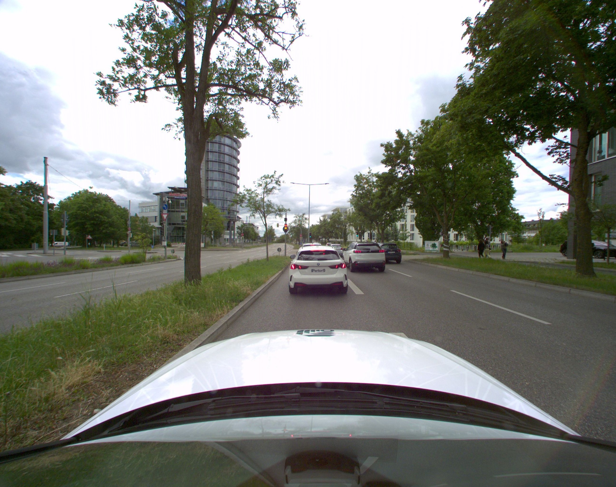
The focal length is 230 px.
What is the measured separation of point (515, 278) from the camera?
8552mm

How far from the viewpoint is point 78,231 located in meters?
47.7

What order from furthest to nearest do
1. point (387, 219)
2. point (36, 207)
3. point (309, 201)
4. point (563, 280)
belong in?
1. point (36, 207)
2. point (309, 201)
3. point (387, 219)
4. point (563, 280)

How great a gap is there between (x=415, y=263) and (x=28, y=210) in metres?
84.3

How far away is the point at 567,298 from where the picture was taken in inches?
236

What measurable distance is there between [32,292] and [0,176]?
25.2 meters

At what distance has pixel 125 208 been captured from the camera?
54.6 meters

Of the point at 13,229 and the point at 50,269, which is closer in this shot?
the point at 50,269

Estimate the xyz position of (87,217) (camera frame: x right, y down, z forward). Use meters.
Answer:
(-45.03, -4.88, 46.06)

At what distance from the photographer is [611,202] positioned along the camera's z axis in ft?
50.0

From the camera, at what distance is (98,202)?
49.0m

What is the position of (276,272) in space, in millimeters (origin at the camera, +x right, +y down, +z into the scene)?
(-1702, 1419, 10863)

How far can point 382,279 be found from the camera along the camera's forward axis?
954cm

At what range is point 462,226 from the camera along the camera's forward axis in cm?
3189

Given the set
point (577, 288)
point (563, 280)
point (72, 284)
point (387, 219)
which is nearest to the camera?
point (577, 288)

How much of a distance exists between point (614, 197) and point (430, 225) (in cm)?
1580

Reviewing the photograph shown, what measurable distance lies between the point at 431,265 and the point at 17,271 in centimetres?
2196

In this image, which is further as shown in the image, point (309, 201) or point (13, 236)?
point (13, 236)

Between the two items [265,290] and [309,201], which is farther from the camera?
[309,201]

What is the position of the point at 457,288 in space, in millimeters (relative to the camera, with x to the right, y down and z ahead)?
(4713, 1493, 7462)

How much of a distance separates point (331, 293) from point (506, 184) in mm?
35630

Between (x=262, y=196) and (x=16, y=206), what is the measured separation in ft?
196

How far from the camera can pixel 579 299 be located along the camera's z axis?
5963mm
